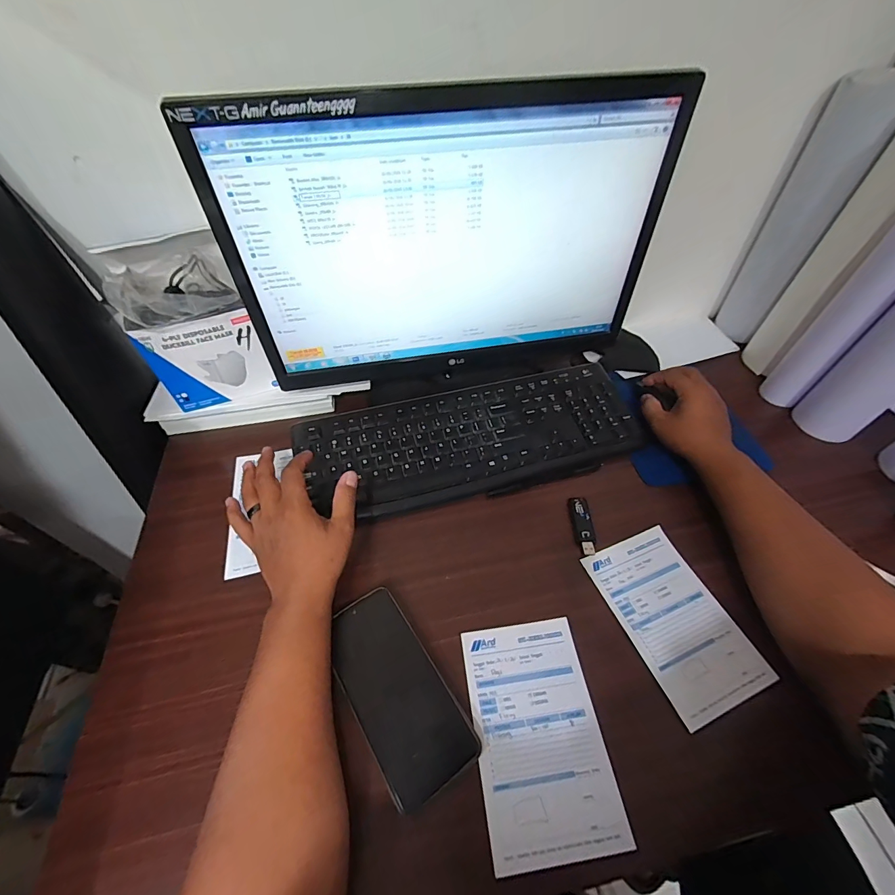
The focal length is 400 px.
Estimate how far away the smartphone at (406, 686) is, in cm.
35.3
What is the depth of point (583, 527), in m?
0.44
